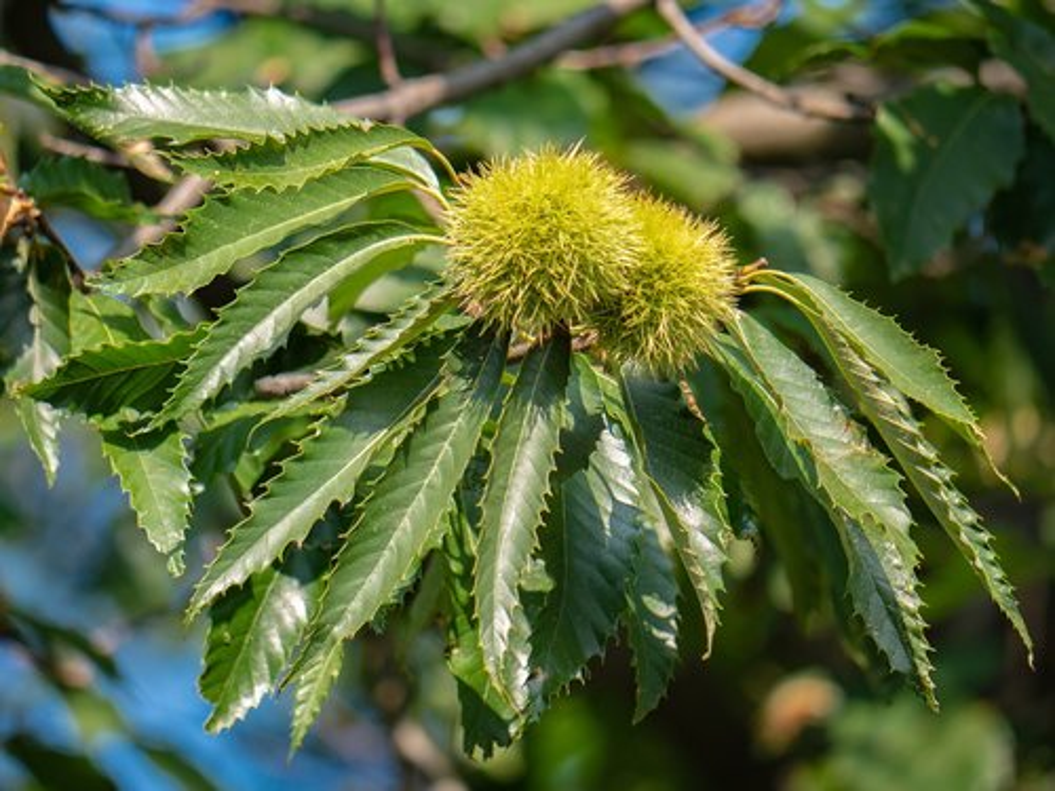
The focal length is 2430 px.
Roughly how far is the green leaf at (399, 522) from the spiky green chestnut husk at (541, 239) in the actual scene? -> approx. 10.1cm
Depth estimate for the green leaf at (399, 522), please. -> approx. 75.6cm
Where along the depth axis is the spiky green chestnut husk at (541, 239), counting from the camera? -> approx. 77.4cm
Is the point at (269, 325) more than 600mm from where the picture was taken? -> yes
